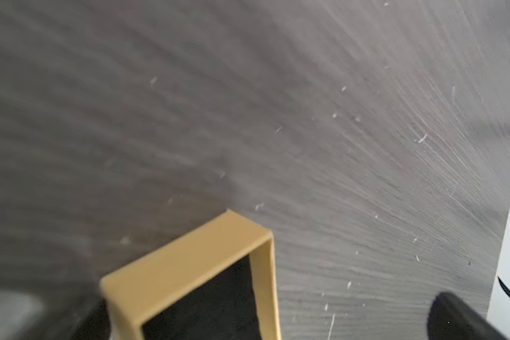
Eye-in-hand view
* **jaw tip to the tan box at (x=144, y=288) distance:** 0.034 m
